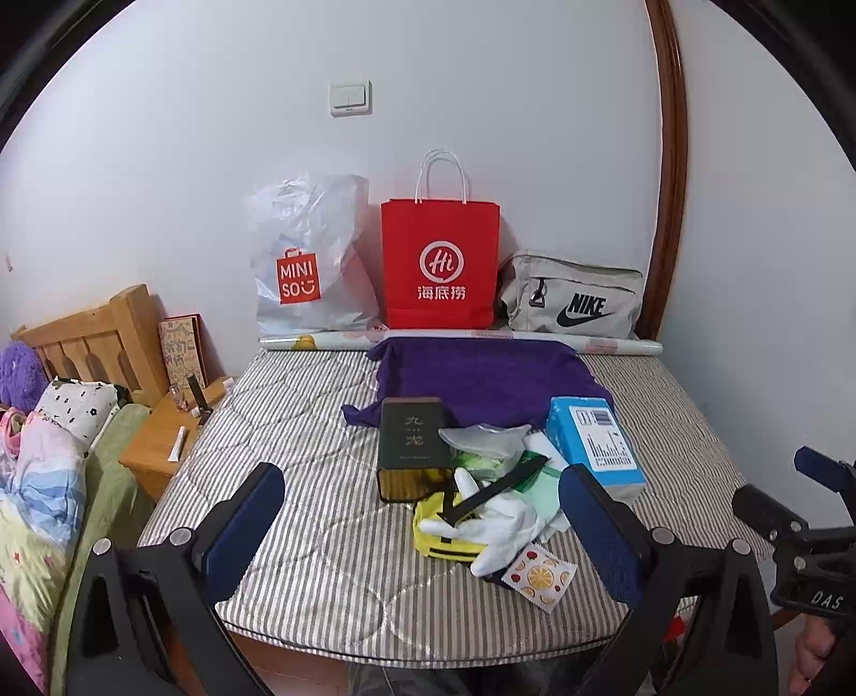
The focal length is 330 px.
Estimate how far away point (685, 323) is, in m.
0.648
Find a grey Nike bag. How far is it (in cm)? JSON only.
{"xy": [575, 299], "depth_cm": 62.3}
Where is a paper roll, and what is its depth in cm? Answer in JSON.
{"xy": [614, 345], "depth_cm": 62.5}
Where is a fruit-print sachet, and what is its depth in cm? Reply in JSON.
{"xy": [541, 576], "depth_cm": 26.9}
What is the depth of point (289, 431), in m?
0.449
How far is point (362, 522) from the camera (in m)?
0.332
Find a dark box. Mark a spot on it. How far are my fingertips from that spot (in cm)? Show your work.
Where the fingertips would meet: pixel (422, 457), depth ≈ 13.1 cm
Dark box: pixel (409, 444), depth ≈ 35.1 cm
Forward = object depth - fingertip depth = 35.1 - 13.1 = 22.0 cm
Right of the fingertips ≈ -1.5 cm
Down from the fingertips ≈ 4.4 cm
Straight-line distance = √(forward² + right² + down²) = √(22.0² + (-1.5)² + 4.4²) = 22.5 cm
